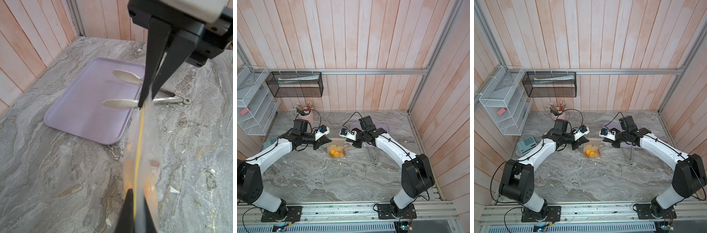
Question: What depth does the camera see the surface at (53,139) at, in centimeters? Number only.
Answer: 34

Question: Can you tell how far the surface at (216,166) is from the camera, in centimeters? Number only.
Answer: 25

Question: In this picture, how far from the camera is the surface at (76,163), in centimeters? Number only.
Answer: 30

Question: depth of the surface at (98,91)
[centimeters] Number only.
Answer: 42

